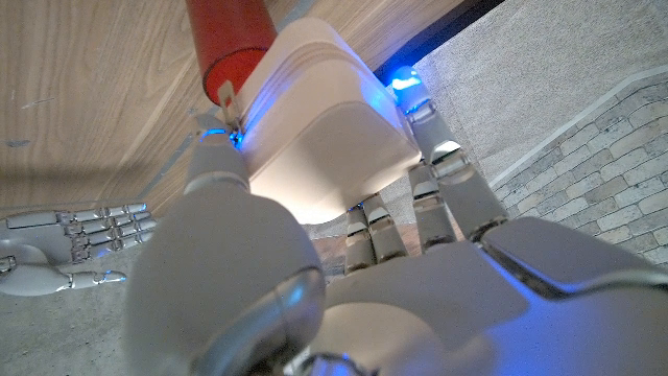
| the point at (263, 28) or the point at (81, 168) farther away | The point at (81, 168) |
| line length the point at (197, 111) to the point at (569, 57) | 0.575m |
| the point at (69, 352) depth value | 0.607m |
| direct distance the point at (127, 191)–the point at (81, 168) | 0.163m |
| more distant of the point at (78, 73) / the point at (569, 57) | The point at (569, 57) |
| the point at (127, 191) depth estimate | 0.594m |
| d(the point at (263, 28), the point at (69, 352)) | 0.914m |
